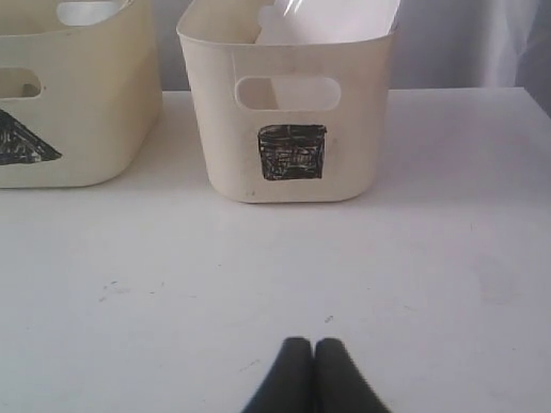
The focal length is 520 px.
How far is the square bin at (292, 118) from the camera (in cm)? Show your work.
Actual size ≈ 16.1 cm
Edges: (193, 101), (386, 101)
Apparent size = 386 − 193 = 193 px
Depth = focal length × actual size / apparent size = 520 × 16.1 / 193 = 43.4 cm
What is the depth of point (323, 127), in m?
0.437
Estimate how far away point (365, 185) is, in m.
0.495
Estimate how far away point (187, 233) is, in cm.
46.3
